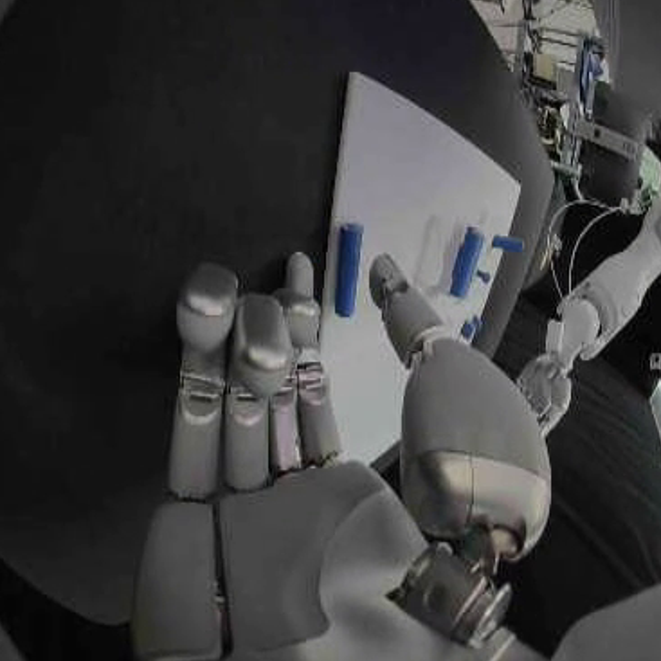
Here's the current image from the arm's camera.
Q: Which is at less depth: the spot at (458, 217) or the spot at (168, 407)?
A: The spot at (168, 407)
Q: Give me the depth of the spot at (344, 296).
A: About 16.7 centimetres
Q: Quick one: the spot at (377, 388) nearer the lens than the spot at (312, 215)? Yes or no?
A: No
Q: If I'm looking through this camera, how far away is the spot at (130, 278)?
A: About 10.3 centimetres
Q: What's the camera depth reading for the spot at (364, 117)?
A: About 13.0 centimetres
